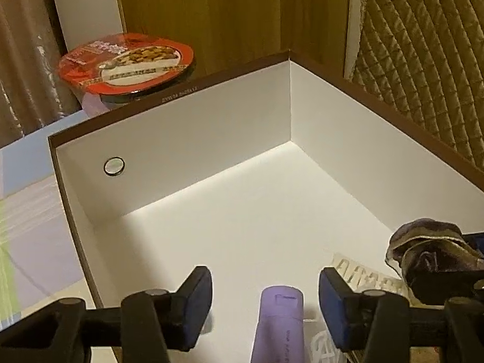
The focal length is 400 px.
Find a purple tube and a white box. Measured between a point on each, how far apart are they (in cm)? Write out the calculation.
Purple tube: at (279, 337), depth ≈ 22.2 cm
White box: at (268, 168), depth ≈ 41.2 cm
Difference in the image plane ≈ 10.6 cm
Depth difference = 41.2 − 22.2 = 19.0 cm
Distance = √(difference in the image plane² + depth difference²) = √(10.6² + 19.0²) = 21.8 cm
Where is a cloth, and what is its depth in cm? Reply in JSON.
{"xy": [467, 44], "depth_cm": 54.9}
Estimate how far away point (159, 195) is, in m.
0.379
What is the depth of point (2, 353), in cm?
6.1
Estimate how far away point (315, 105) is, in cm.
37.2
